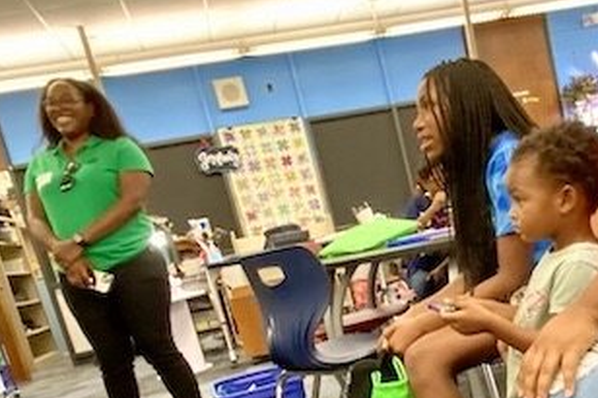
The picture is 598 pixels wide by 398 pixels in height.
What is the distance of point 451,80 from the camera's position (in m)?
1.48

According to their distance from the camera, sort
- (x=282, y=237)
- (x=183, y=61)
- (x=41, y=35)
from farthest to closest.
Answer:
1. (x=183, y=61)
2. (x=41, y=35)
3. (x=282, y=237)

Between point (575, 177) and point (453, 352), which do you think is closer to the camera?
point (575, 177)

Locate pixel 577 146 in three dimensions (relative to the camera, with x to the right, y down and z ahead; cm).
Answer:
(48, -8, 113)

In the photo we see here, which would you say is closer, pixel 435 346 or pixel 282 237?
pixel 435 346

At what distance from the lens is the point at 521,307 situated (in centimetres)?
112

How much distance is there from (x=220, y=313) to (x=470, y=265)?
3.52 m

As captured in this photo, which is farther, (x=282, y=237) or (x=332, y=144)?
(x=332, y=144)

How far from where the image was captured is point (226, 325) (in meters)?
4.78

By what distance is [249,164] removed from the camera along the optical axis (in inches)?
302

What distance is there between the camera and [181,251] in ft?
19.7

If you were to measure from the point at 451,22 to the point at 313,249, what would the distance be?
22.5ft

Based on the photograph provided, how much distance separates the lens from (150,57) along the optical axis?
23.6 feet

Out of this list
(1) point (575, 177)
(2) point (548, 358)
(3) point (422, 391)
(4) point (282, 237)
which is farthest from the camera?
(4) point (282, 237)

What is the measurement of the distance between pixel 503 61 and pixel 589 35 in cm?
119

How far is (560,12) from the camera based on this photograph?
28.2 feet

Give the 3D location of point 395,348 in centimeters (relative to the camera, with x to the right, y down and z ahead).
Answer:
(22, 35, 146)

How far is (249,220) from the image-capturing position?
7.58 meters

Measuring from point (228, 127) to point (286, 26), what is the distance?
4.36 ft

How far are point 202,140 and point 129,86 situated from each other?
1.05 metres

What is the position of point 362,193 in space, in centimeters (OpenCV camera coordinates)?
(77, -4, 801)

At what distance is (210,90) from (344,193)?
2.05 metres

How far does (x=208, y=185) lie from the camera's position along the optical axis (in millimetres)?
7574
